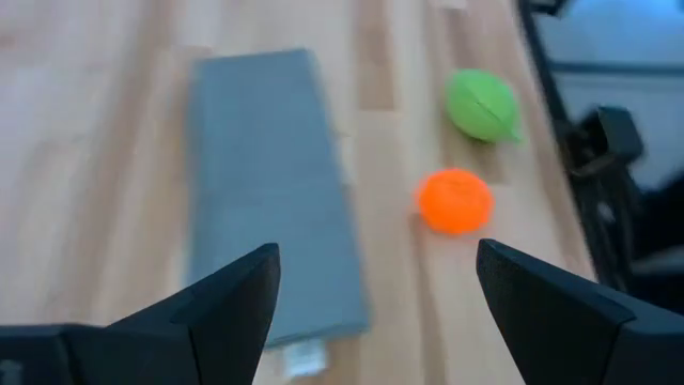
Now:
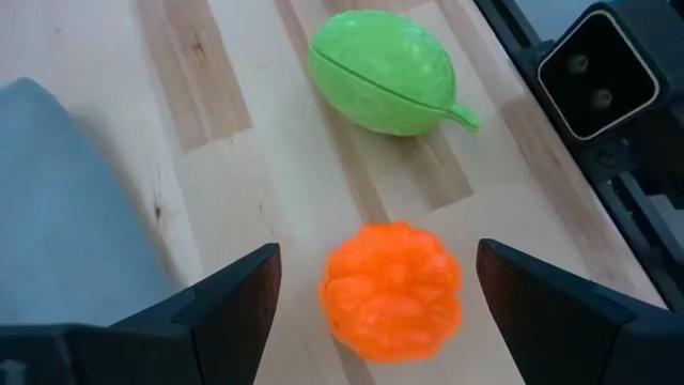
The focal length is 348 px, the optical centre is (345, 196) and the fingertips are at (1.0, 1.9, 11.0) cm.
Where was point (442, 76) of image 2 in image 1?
[511, 113]
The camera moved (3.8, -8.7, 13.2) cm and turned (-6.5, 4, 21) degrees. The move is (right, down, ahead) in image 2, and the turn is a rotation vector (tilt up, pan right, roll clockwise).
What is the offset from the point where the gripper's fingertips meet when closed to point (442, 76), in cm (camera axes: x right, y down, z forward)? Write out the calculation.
Same point in image 1: (511, 113)
Lens distortion: small
With the camera's turn undone = (511, 113) rotated by (6.5, -4, -21) degrees = (441, 22)
Parallax in y = 22 - 76 = -54 px
Pixels from centre = 22 - 196 = -174 px
Depth = (focal length × move down - pixels from centre × move ahead) / parallax = (348 × (-8.7) - (-174) × 13.2) / (-54) = (-3027.6 - (-2296.8)) / (-54) = -730.8 / (-54) = 13.5 cm
Right of the camera = (x - centre x) × depth / focal length = (442 - 345) × 13.5 / 348 = 3.8 cm
Down from the camera = (y - centre y) × depth / focal length = (76 - 196) × 13.5 / 348 = -4.7 cm
From the fingertips = (right, down, depth) - fingertips = (3.8, -4.7, 13.5) - (1.0, 1.9, 11.0) = (2.8, -6.6, 2.5) cm
Between the fingers? no
